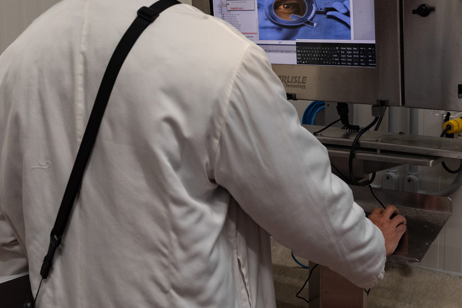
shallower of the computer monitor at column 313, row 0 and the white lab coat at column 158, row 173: The white lab coat
